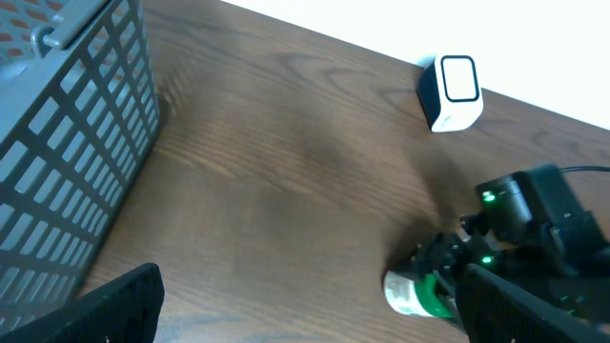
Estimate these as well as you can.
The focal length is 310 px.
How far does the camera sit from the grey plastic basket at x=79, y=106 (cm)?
Approx. 23.9 centimeters.
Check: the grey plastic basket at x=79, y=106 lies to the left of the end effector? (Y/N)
Y.
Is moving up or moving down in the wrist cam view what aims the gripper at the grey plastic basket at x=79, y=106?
Up.
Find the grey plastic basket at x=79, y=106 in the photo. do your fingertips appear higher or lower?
Lower.
